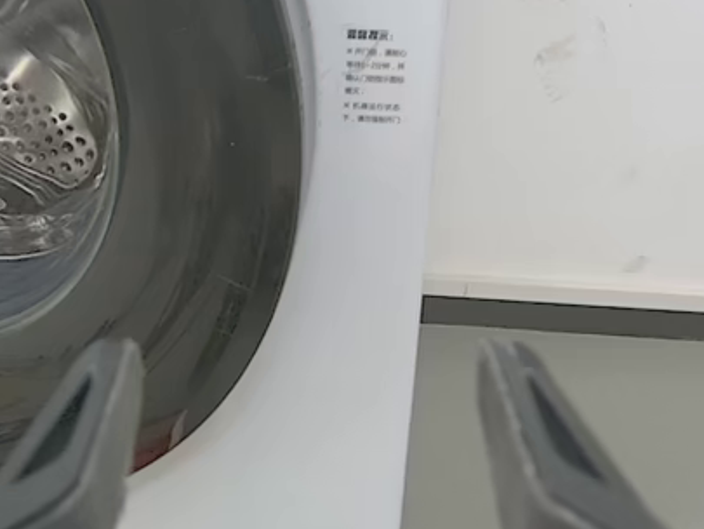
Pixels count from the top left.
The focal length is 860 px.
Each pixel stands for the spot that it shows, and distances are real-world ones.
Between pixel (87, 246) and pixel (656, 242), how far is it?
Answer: The real-world distance between pixel (656, 242) and pixel (87, 246) is approximately 818 millimeters.
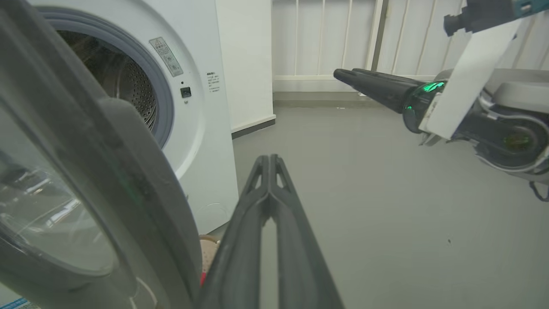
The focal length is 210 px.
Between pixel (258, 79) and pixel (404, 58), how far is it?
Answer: The real-world distance between pixel (404, 58) and pixel (258, 79) is approximately 958 millimeters.
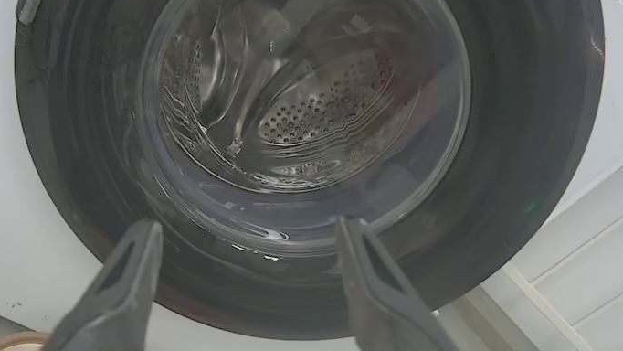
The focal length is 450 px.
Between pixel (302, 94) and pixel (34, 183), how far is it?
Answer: The real-world distance between pixel (34, 183) and pixel (302, 94) is approximately 299 millimeters.
